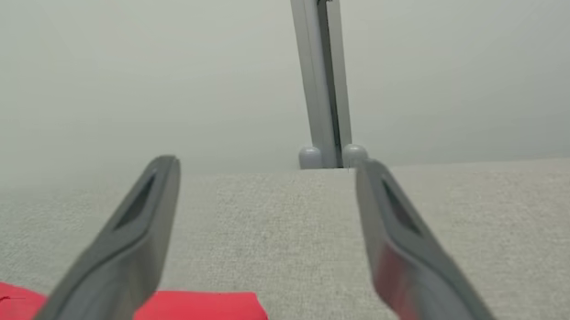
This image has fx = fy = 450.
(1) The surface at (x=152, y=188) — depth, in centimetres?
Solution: About 9.3 cm.
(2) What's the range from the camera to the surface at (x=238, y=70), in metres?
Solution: About 0.689 m.
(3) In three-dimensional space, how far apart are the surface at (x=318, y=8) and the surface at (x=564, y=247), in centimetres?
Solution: About 46.3 cm.
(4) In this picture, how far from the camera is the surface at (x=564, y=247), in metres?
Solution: About 0.283 m.
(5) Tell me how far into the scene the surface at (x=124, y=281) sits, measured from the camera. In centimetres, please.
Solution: About 7.5 cm.
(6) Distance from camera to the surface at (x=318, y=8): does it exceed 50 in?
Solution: No.
